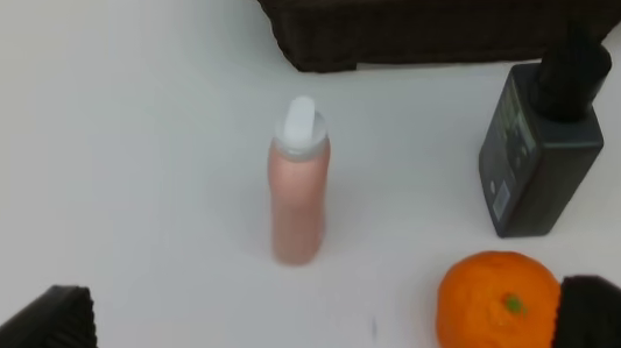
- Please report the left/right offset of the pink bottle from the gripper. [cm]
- Left 0.4 centimeters.
